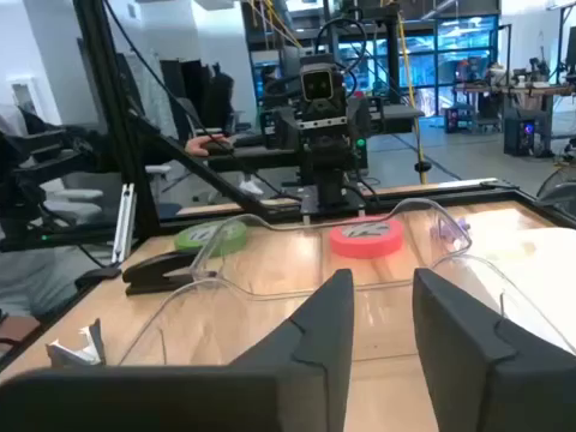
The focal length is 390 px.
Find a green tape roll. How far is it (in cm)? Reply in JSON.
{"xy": [192, 238], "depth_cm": 66.2}
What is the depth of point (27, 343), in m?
0.429
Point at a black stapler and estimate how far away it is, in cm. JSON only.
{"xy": [148, 277], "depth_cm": 53.8}
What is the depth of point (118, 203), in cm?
76.2
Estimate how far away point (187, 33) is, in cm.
412.4
